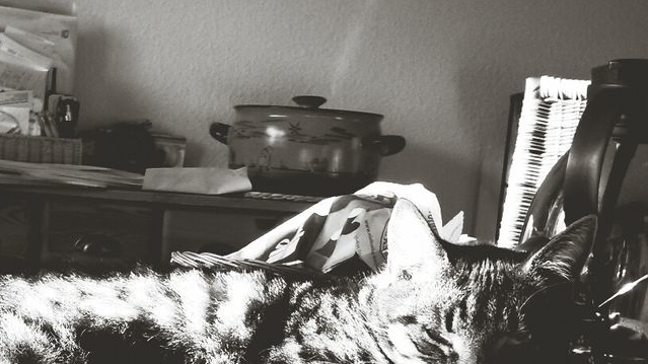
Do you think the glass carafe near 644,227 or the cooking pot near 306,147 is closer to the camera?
The glass carafe
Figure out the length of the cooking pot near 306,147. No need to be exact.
0.3 m
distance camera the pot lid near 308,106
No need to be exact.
2.0 m
